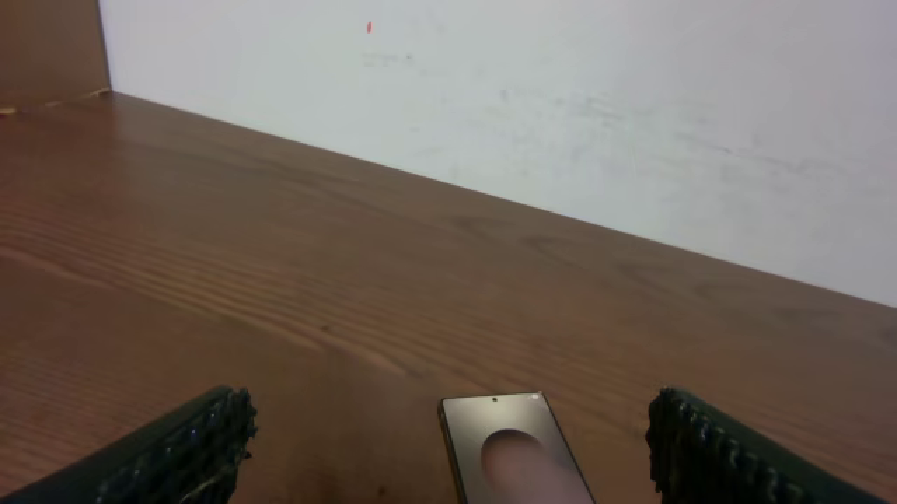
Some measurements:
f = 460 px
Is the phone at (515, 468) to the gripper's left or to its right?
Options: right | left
right
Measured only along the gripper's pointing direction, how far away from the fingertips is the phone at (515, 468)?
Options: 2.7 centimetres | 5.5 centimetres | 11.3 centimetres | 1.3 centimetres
11.3 centimetres
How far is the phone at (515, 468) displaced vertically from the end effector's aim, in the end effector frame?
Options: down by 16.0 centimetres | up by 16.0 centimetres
down by 16.0 centimetres
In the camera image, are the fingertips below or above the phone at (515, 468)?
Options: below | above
above
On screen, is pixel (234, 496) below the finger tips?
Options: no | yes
yes
